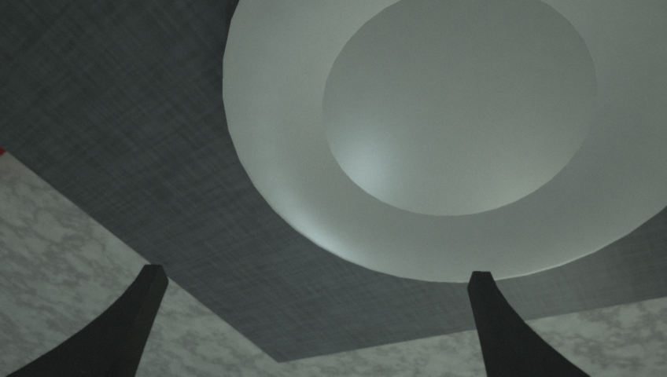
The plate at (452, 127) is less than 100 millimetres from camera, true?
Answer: No.
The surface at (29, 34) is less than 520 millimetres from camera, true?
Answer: Yes.
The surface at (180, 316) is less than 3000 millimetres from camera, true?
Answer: Yes.
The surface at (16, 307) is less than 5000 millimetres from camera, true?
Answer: Yes.
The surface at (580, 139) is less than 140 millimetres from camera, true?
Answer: No.
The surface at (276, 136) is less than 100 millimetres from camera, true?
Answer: No.
